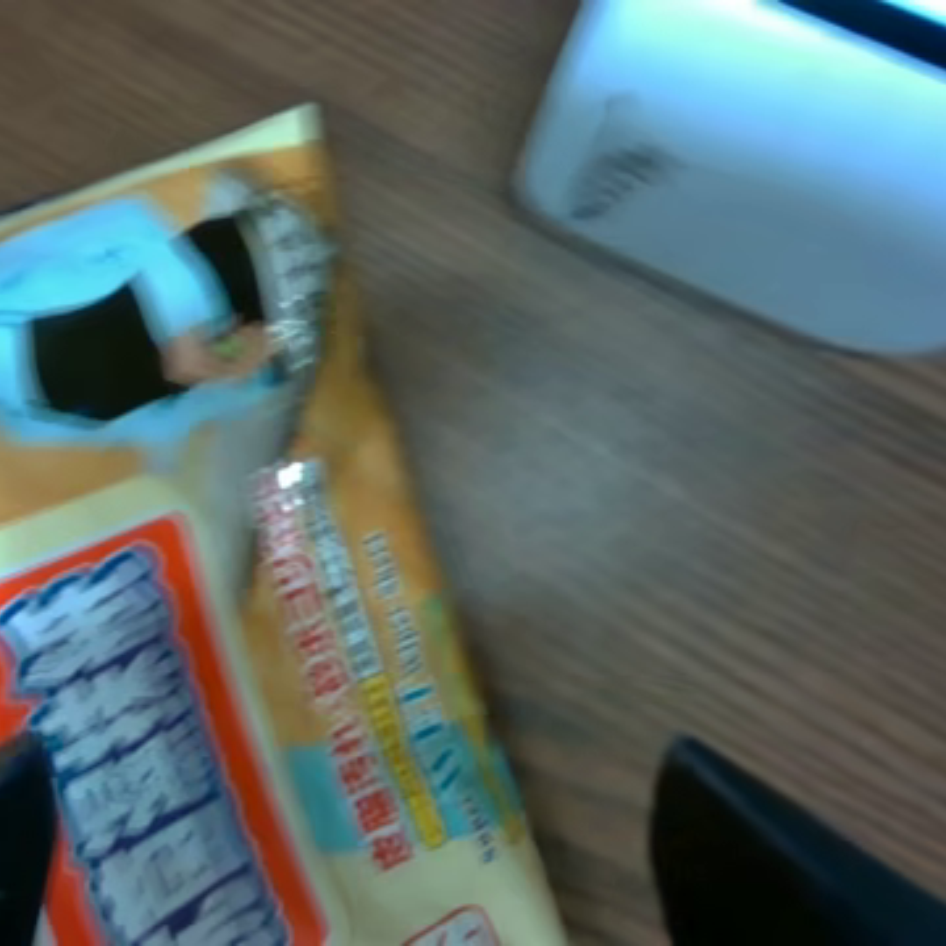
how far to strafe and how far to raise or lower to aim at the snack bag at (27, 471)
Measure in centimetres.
Left 5cm / up 1cm.
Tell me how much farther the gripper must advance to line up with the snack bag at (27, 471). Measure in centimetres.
5cm.
